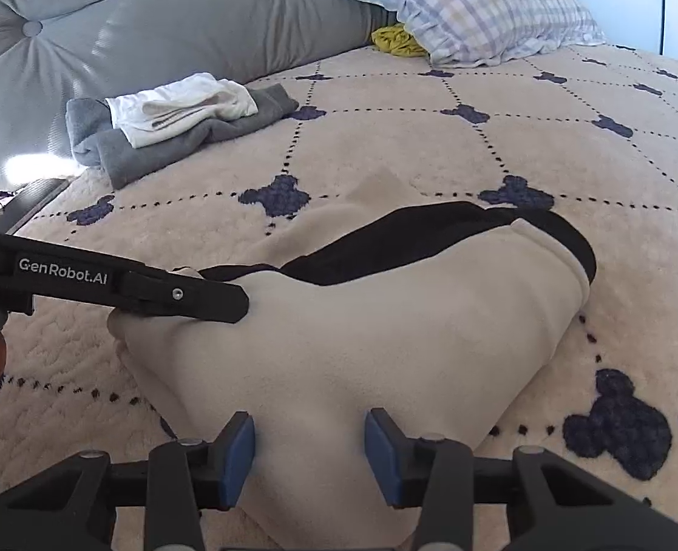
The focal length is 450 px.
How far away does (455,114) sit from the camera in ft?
1.687

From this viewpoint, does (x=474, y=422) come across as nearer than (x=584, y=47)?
Yes

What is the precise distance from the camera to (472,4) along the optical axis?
69.3cm

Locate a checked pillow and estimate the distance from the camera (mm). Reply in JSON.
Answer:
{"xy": [460, 2], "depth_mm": 692}

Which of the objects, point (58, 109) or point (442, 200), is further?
point (58, 109)

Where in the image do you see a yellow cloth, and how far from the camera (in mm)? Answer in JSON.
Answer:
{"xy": [396, 41], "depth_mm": 807}

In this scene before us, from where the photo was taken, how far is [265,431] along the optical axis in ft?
0.435

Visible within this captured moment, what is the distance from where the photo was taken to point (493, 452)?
0.175 metres

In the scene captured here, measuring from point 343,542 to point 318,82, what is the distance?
0.688 meters

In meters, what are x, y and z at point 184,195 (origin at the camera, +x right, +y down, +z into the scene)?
(-0.142, -0.077, 0.400)

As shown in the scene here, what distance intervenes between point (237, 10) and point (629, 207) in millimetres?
670

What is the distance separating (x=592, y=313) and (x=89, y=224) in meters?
0.419

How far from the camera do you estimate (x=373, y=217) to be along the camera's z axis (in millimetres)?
302

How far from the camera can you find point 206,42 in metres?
0.645

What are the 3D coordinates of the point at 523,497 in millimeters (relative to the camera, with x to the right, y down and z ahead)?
(35, 40, 72)

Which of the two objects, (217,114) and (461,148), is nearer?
(461,148)

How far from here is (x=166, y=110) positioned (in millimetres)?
475

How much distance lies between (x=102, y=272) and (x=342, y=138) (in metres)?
0.364

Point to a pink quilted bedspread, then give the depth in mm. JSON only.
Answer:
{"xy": [648, 220], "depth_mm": 309}

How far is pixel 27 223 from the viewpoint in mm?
419

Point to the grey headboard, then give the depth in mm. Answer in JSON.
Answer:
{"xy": [132, 2], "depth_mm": 558}
